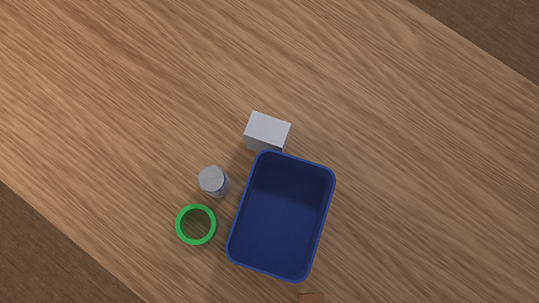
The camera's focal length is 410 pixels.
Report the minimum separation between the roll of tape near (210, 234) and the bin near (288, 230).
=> about 0.05 meters
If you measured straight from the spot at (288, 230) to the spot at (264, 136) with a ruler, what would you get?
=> about 0.26 meters
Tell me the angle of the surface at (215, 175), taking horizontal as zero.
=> about 0 degrees
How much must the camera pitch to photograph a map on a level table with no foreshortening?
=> about 11 degrees
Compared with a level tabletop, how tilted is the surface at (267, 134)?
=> about 0 degrees
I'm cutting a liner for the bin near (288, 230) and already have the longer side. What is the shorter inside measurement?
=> about 0.18 meters
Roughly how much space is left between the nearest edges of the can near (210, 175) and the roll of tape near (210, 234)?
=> about 0.03 meters
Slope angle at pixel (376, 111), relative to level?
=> about 0 degrees
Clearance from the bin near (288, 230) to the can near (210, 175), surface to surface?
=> about 0.05 meters
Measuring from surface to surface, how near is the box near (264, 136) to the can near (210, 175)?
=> about 0.09 meters
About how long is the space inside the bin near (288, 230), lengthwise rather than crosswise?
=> about 0.25 meters
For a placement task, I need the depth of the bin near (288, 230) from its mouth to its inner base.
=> about 0.14 meters
